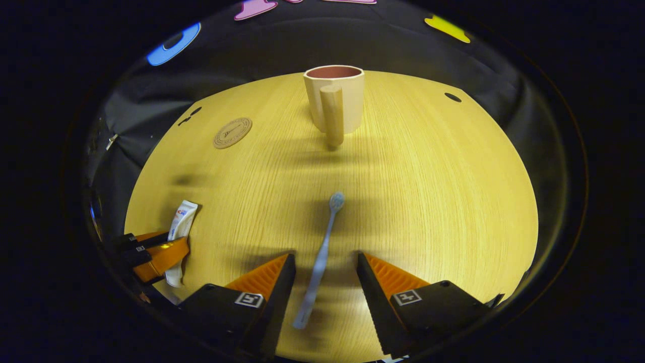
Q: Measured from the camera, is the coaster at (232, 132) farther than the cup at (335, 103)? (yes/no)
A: yes
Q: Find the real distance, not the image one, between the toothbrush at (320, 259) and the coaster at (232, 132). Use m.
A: 0.303 m
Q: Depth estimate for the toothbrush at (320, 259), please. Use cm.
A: 14.8 cm
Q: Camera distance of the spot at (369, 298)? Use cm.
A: 8.9 cm
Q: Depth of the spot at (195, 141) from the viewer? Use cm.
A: 29.1 cm
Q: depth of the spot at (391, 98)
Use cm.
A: 27.8 cm
